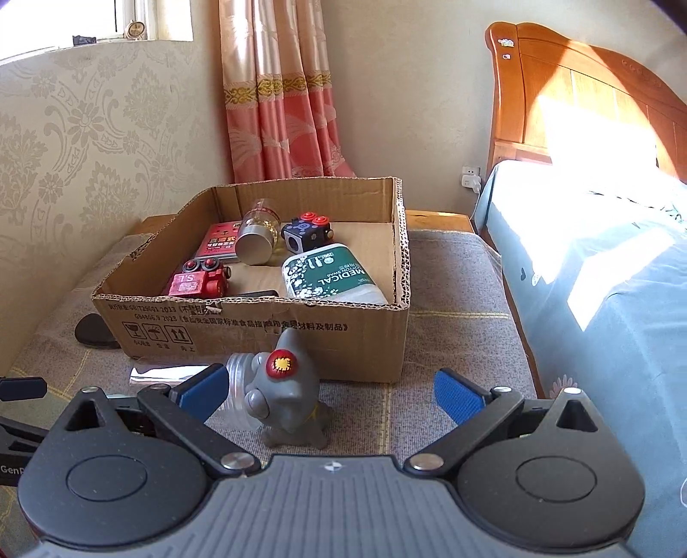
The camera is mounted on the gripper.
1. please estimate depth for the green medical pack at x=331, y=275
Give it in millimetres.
About 245 mm.
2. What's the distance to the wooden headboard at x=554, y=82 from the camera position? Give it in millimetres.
About 848 mm.
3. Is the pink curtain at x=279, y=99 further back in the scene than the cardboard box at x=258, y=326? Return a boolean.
True
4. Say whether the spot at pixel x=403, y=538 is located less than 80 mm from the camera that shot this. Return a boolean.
True
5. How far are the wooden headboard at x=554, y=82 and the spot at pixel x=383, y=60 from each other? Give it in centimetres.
About 74.1 cm.
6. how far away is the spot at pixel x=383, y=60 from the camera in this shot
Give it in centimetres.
About 106.7 cm.
